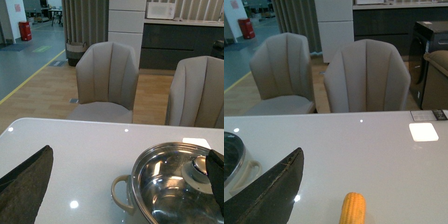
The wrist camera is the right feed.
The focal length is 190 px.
- Along the hand's own axes, what displacement gets it to the corn at (353, 208)?
- left by 3 centimeters / down by 28 centimeters / forward by 15 centimeters
